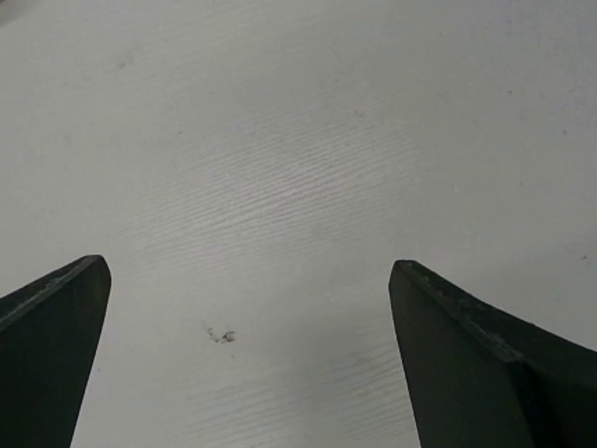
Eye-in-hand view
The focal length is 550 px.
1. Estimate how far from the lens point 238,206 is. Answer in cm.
33.1
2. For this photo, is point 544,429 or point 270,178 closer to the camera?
point 544,429
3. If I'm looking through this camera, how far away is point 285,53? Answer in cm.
33.3
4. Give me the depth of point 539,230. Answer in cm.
31.7
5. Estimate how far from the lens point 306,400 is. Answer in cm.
32.2
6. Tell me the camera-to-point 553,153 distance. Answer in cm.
31.9
